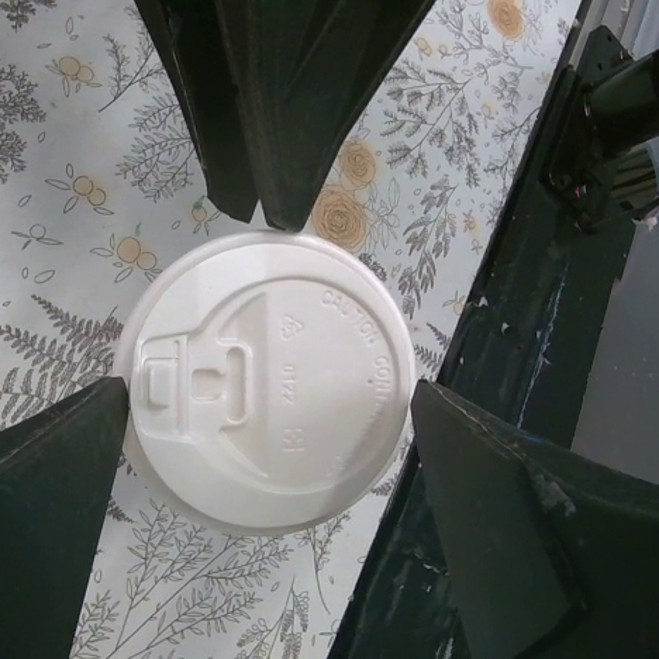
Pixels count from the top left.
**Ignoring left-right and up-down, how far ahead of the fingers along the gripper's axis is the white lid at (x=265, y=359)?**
8 mm.

